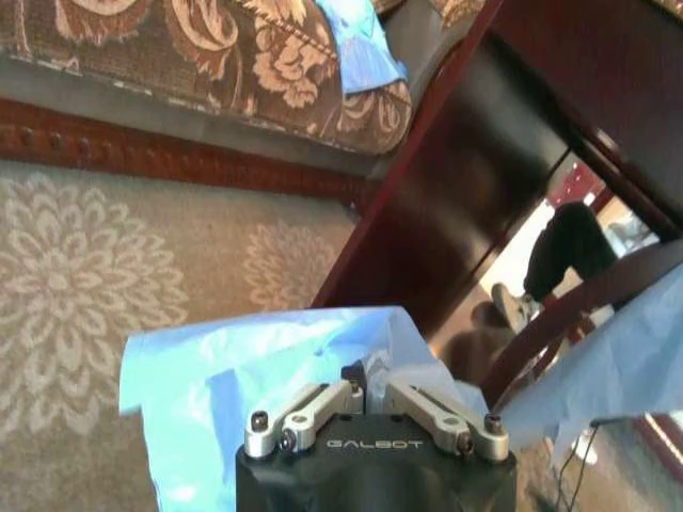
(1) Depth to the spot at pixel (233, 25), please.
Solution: 64.0 cm
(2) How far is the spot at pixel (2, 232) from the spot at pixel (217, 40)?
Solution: 45.7 cm
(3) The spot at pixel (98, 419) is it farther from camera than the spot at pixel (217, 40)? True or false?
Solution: false
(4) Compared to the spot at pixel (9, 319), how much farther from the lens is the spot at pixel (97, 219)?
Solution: 18.9 cm
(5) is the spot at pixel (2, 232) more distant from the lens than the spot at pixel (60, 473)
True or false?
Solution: true
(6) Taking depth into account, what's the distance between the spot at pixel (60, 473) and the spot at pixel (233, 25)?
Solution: 60.3 cm
